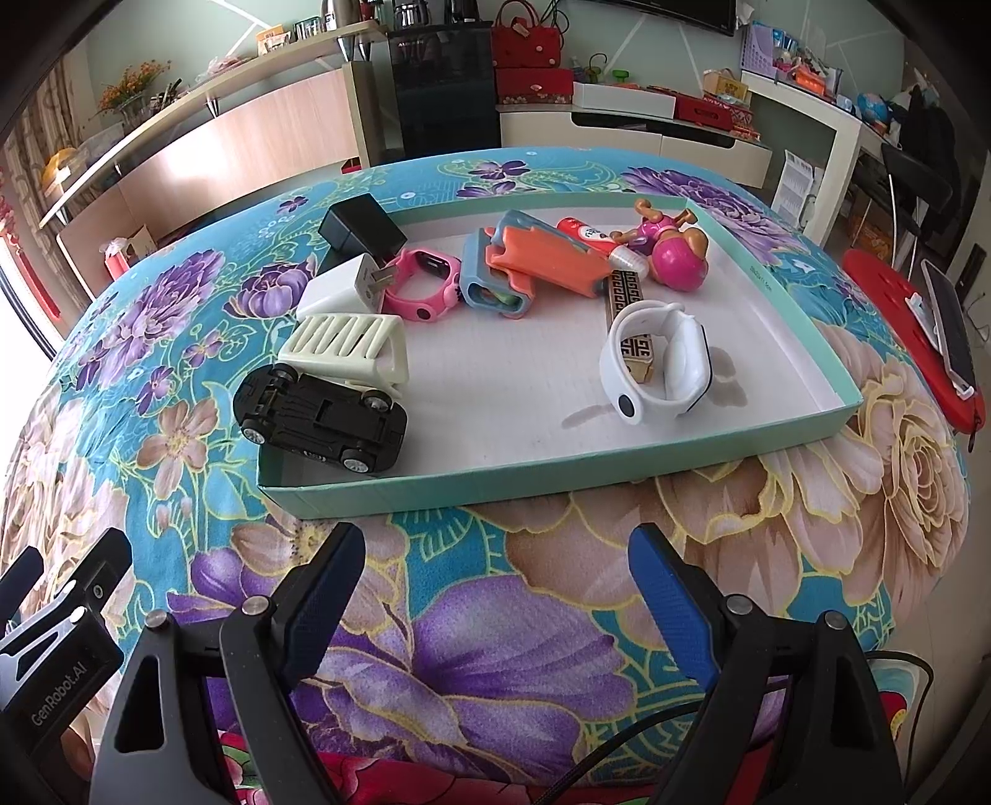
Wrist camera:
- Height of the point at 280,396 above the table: 0.04 metres
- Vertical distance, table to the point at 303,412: 0.03 metres
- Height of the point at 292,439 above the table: 0.03 metres
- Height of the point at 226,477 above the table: 0.00 metres
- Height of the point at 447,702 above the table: 0.00 metres
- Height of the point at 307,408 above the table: 0.03 metres
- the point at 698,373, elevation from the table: 0.03 metres
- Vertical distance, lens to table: 0.14 metres
